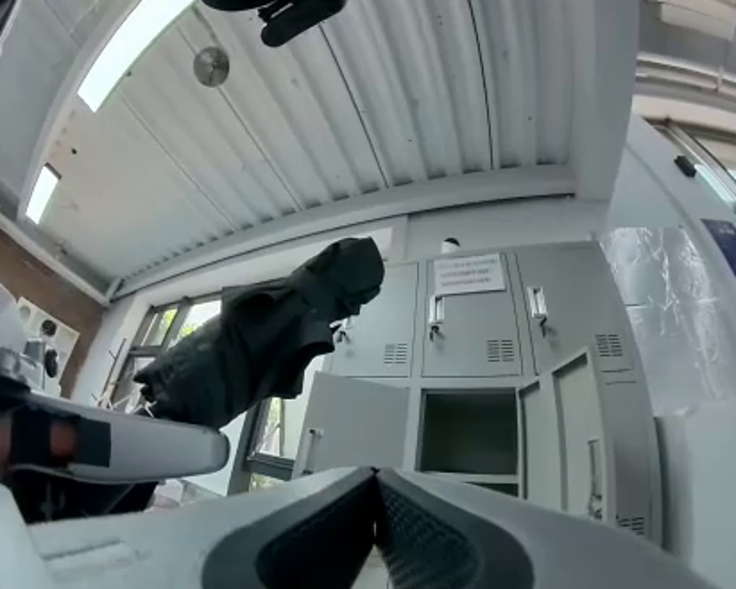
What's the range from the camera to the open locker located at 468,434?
875 millimeters from the camera.
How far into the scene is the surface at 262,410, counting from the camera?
Somewhere near 1595 millimeters.
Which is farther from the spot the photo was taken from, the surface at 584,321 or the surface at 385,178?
The surface at 385,178 is farther.
